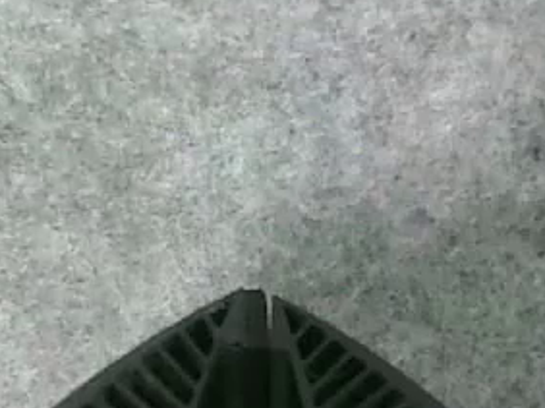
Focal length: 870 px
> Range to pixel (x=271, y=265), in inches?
Approx. 5.3 in
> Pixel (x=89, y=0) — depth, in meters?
Approx. 0.142 m
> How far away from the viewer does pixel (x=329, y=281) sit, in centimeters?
Approx. 13.4 cm
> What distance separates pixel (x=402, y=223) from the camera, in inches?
Approx. 5.2 in
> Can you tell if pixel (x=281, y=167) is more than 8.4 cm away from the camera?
Yes
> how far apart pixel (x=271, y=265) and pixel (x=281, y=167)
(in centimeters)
Approx. 1.5 cm
